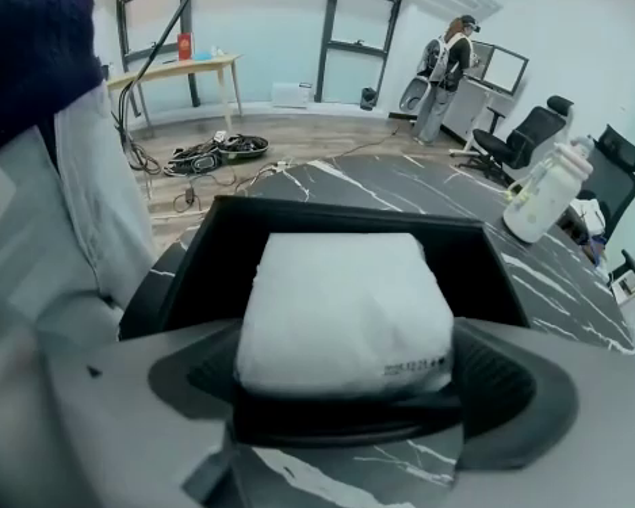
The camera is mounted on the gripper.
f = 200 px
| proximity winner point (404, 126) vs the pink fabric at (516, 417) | Not in view. |
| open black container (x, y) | (354, 217) |
